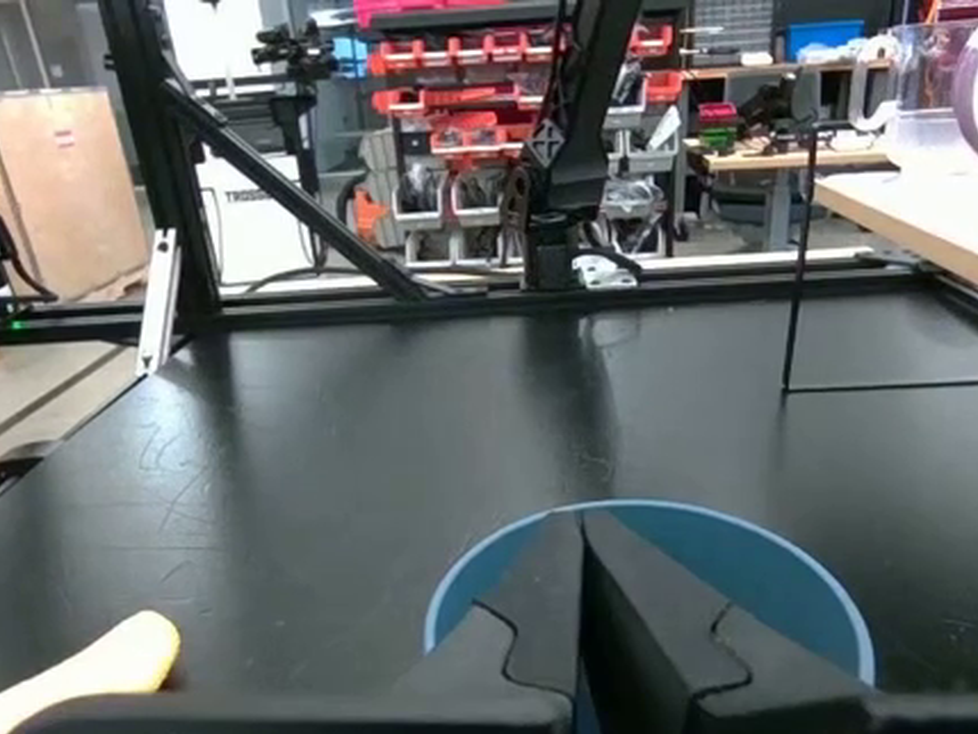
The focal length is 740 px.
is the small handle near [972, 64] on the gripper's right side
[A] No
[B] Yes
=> B
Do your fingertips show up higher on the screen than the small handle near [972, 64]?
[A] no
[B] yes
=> A
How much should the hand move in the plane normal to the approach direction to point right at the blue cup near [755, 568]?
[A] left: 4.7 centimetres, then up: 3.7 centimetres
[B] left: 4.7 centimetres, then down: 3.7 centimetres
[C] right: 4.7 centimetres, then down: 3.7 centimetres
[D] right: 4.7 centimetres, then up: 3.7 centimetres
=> C
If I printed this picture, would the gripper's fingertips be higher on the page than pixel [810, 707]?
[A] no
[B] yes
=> B
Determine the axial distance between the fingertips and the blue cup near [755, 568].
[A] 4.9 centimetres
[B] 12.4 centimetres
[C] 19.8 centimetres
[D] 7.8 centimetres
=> A
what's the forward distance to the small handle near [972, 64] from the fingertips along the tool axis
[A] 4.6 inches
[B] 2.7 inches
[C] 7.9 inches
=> C
